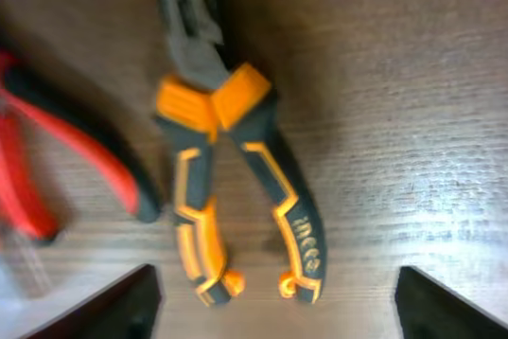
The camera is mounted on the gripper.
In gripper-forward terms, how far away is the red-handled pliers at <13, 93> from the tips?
About 4.0 centimetres

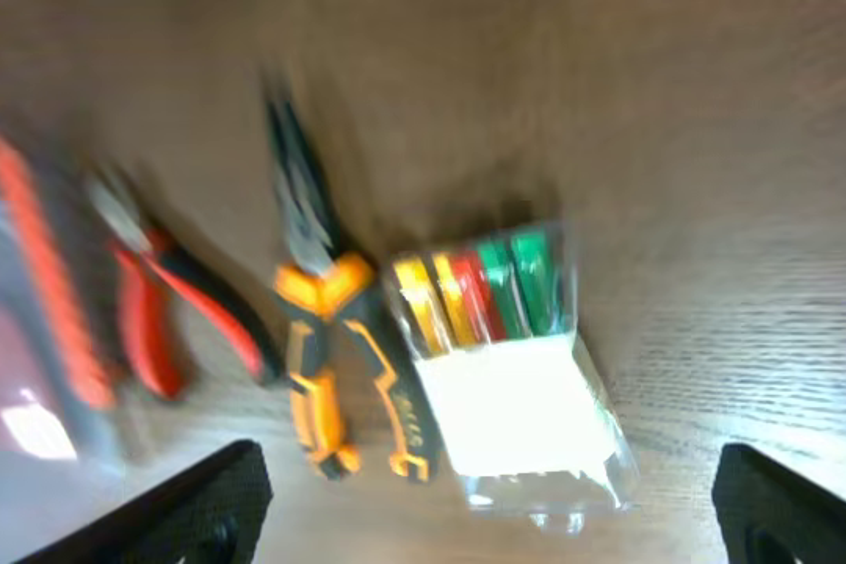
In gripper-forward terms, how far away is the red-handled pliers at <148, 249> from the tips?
About 12.6 centimetres

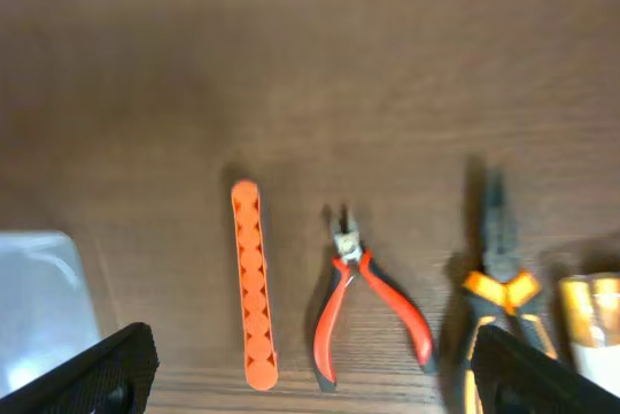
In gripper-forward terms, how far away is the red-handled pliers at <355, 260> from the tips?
About 12.3 centimetres

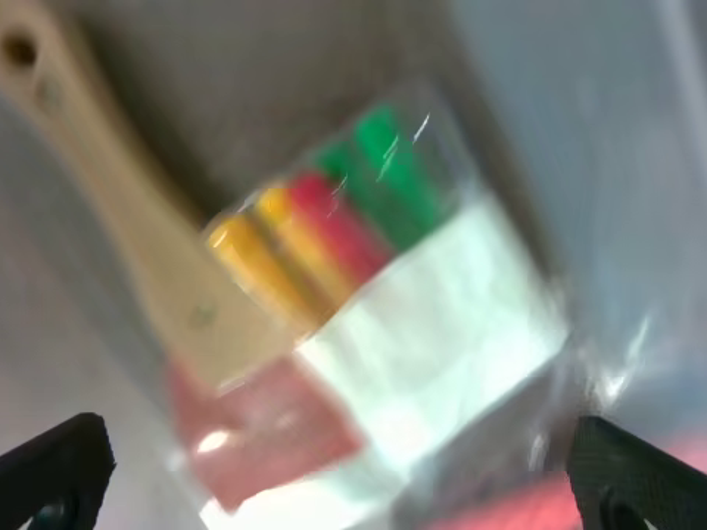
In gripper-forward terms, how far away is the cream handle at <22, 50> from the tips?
About 6.9 centimetres

